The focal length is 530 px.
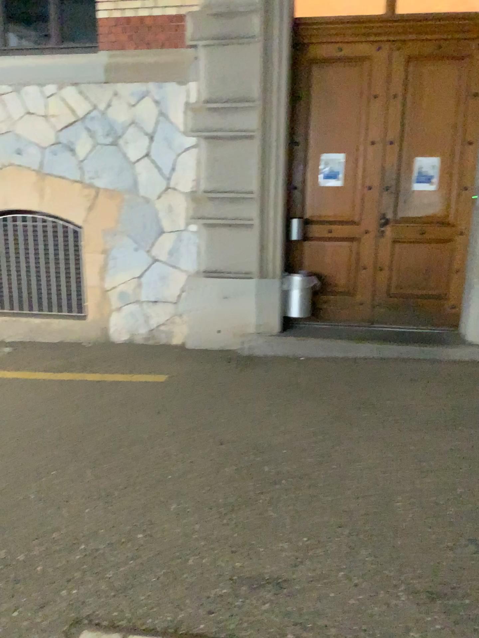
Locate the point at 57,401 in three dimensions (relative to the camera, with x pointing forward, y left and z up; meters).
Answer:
(4.07, 1.39, -0.69)

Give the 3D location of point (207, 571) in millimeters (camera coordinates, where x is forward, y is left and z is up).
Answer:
(2221, 132, -1086)

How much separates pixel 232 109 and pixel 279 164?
0.67 meters

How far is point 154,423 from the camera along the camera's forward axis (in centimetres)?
364

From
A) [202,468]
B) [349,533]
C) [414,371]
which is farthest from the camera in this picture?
[414,371]

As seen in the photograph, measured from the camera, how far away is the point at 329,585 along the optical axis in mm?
2127

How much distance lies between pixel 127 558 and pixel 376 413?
2031mm

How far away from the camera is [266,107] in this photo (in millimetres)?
4660

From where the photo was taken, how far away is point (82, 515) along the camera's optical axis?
2627 mm

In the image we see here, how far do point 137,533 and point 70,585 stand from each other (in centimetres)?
39

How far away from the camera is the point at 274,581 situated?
2158mm

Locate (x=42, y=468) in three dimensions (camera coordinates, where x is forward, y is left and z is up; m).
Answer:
(3.09, 1.14, -0.91)

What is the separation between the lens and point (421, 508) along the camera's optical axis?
8.56 feet

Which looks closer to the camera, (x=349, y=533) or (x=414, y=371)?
(x=349, y=533)

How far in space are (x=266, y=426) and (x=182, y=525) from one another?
1.16 metres

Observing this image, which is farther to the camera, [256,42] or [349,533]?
[256,42]

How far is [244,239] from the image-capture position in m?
4.99

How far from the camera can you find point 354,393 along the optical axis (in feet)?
13.3

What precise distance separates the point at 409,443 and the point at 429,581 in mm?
1178

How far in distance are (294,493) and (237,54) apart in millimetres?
3845

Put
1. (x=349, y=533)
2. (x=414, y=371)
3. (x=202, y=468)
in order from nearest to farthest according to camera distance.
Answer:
1. (x=349, y=533)
2. (x=202, y=468)
3. (x=414, y=371)

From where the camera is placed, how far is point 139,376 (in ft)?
15.0
